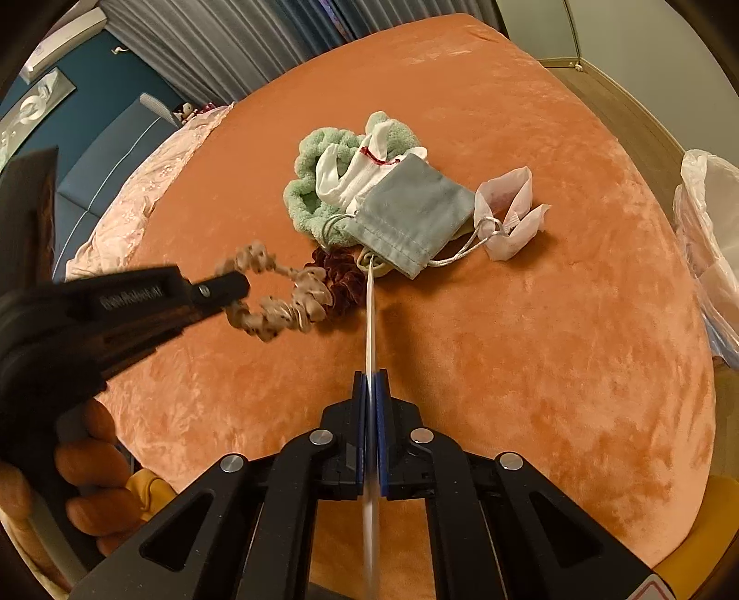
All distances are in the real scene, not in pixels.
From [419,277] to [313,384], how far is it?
12.8cm

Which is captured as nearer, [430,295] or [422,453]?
[422,453]

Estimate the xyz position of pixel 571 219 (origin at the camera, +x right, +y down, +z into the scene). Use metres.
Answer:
(0.173, -0.079, 0.195)

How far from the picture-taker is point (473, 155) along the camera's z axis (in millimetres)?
272

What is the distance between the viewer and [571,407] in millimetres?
144

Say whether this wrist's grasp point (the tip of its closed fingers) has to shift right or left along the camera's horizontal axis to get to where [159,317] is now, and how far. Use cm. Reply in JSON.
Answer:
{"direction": "left", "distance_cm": 7.5}

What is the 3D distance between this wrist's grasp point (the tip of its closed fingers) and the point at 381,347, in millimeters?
97

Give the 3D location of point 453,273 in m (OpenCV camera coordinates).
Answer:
(0.067, -0.030, 0.225)

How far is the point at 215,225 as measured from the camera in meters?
0.483

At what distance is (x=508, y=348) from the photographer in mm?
181

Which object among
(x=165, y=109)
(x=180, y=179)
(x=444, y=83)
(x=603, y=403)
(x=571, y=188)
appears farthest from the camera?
(x=165, y=109)

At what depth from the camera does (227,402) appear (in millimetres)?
271

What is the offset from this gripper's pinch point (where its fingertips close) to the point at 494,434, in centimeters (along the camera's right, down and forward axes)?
(7.9, 4.4, 3.3)

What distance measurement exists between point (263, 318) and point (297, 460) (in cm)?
9.0

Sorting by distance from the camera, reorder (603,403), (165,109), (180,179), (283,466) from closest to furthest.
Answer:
1. (283,466)
2. (603,403)
3. (180,179)
4. (165,109)

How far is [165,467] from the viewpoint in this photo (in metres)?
0.273

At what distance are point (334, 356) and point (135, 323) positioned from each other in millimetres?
181

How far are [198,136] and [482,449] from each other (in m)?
1.782

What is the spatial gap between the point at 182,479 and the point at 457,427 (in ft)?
1.080

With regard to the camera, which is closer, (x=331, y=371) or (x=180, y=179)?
(x=331, y=371)

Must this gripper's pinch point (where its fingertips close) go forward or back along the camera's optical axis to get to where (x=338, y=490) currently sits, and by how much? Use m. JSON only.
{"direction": "back", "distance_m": 0.063}

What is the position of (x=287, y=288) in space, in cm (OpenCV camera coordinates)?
(-9.2, -2.4, 30.4)

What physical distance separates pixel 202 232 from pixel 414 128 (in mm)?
451

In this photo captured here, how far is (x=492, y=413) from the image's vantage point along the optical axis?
0.552ft

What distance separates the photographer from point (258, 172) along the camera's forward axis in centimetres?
50.2

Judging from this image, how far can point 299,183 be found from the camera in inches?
12.07

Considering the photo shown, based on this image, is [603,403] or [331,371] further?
[331,371]
